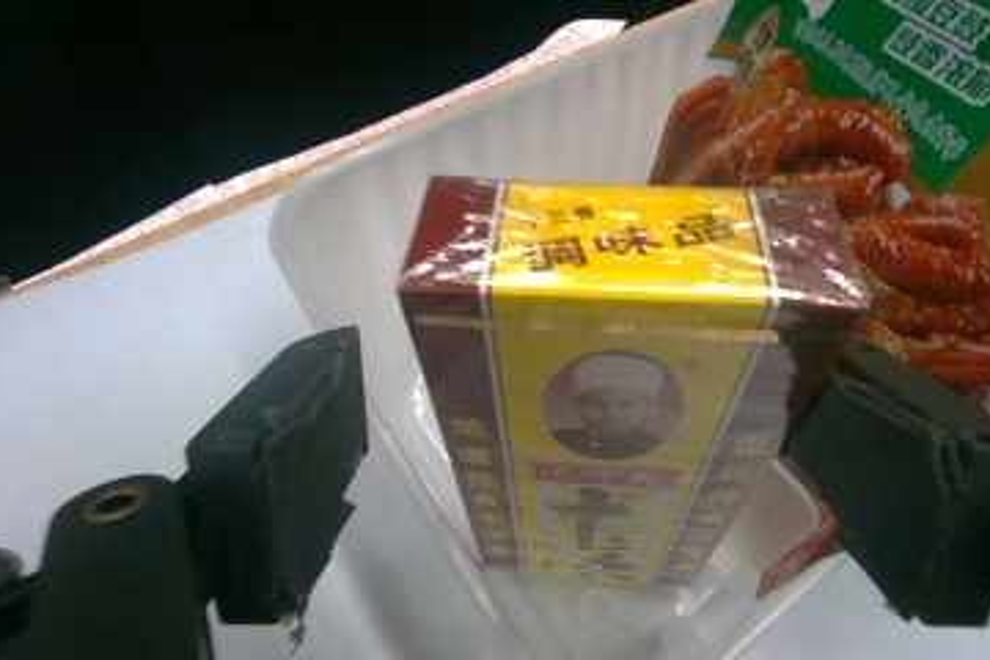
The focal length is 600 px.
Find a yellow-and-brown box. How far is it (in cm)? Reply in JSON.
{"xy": [633, 314], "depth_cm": 7.8}
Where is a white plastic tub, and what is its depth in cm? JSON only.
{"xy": [567, 125], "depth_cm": 19.8}
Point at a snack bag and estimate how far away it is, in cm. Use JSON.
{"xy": [985, 72], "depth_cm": 11.7}
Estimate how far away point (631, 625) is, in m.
0.171
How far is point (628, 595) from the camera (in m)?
0.176
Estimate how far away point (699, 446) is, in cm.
10.2
